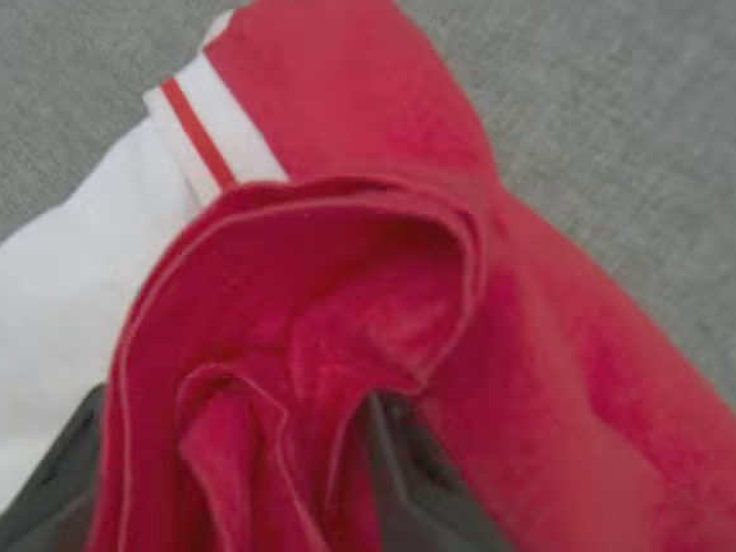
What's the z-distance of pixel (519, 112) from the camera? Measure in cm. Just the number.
14.5
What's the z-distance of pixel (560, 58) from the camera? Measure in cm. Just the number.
14.8
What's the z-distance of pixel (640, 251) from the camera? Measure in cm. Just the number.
13.3
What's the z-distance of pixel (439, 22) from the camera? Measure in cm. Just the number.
15.5
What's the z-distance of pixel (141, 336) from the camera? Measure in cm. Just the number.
9.1
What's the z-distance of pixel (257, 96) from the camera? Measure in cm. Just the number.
13.0
